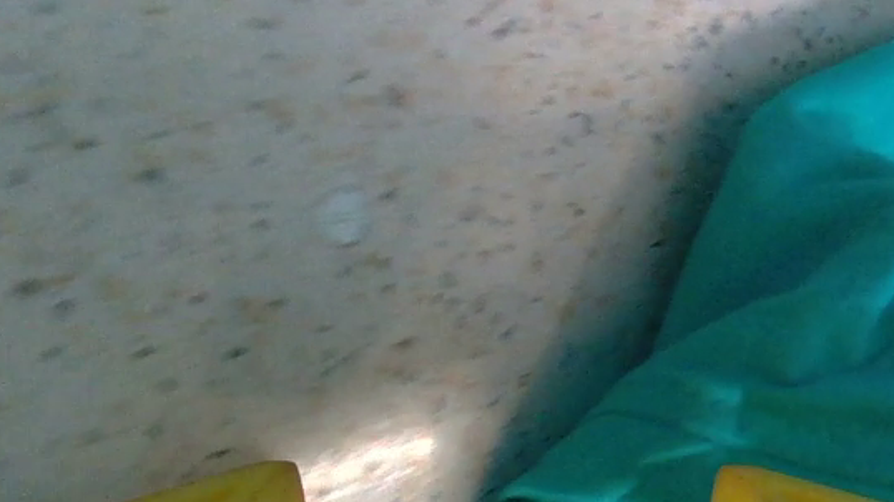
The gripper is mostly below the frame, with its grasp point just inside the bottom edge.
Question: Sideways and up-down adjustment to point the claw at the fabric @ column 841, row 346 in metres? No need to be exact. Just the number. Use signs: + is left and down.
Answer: -0.05, -0.02

